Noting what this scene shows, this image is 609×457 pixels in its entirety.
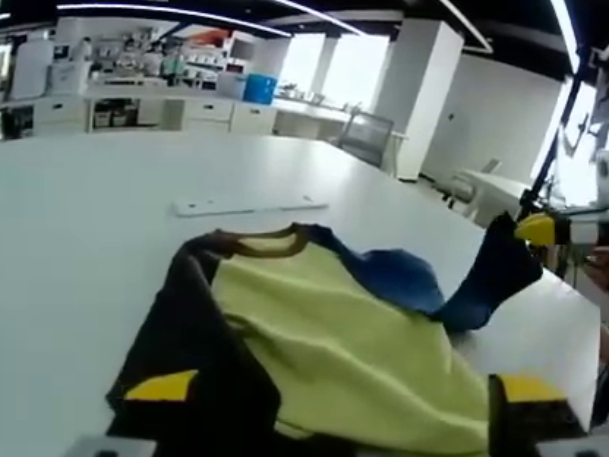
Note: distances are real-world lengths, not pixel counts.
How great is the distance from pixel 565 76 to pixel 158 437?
18.717ft

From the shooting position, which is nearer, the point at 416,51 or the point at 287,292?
the point at 287,292

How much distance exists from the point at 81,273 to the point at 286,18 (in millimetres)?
7645

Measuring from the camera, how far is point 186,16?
5.442 metres

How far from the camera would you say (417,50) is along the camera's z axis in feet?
12.748

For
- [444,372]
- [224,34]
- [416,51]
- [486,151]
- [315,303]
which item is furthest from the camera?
[224,34]

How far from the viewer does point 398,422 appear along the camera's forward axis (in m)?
0.173

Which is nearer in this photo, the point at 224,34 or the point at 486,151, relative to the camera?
the point at 486,151

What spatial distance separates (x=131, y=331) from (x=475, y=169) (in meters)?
5.373

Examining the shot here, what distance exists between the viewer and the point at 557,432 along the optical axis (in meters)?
0.049

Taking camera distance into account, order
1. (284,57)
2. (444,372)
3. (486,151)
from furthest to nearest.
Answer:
(284,57) → (486,151) → (444,372)

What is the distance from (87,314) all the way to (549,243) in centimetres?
46.7

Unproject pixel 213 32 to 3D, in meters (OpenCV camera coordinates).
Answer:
(-2.176, -4.350, 5.670)

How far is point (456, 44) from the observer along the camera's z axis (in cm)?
388.3

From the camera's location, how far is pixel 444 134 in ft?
16.049

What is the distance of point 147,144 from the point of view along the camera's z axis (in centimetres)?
73.9

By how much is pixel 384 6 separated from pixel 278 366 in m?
5.625

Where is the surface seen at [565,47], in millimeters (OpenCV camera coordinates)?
(3436, -2627, 2499)

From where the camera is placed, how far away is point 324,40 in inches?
242.00

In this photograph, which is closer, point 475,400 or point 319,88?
point 475,400

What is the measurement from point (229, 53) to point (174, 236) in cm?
549.7

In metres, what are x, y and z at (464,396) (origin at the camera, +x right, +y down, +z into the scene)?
(0.135, 0.144, 0.210)

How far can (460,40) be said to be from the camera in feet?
12.702
